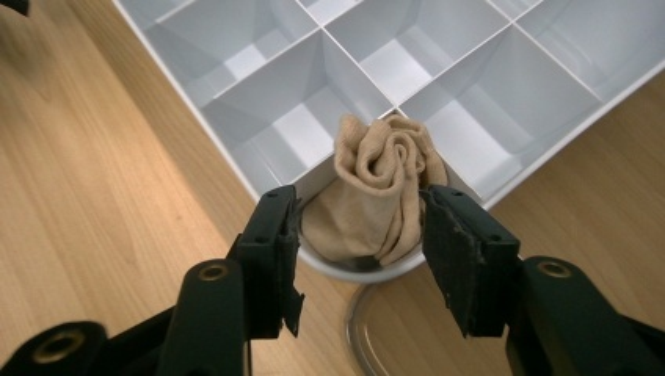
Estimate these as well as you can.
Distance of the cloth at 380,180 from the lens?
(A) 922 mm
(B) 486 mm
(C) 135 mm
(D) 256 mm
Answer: (C)
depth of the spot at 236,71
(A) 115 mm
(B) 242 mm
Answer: (B)
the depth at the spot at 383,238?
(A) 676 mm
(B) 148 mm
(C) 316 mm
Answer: (B)
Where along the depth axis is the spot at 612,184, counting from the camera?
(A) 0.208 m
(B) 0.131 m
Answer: (A)
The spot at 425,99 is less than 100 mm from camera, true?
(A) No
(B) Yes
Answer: (A)
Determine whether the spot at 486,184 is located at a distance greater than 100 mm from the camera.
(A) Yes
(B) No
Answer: (A)
